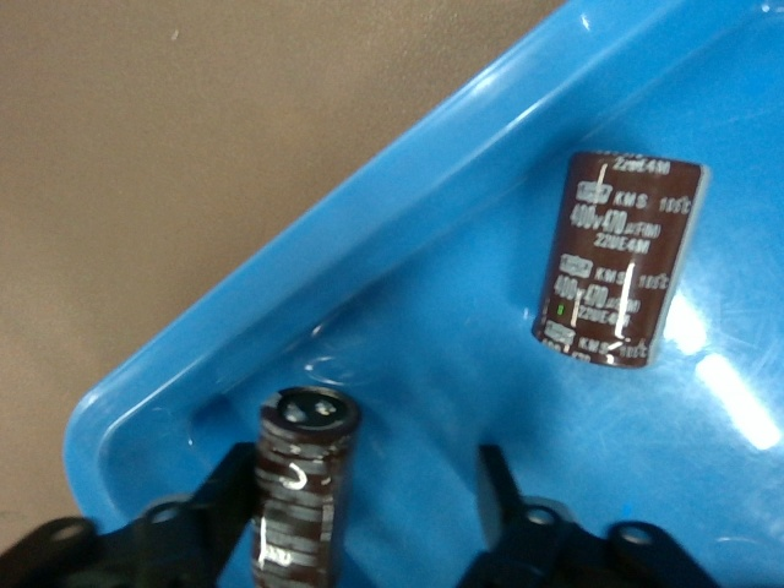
Checking alignment with the upright capacitor: does the arm go left or right?
1) left 2) right
1
